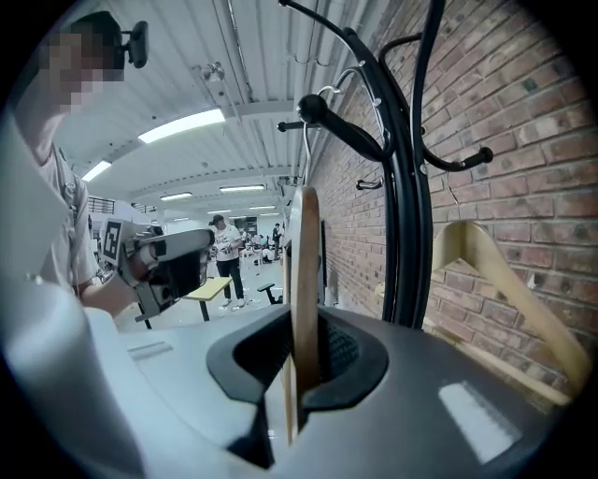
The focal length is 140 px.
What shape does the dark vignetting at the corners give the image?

A rounded, circular frame

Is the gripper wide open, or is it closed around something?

Closed around a wooden hanger

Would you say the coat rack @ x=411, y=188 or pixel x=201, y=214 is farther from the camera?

Pixel x=201, y=214.

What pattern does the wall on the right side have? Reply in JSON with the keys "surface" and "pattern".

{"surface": "wall", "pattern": "brick"}

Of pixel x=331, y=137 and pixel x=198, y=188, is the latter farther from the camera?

Yes.

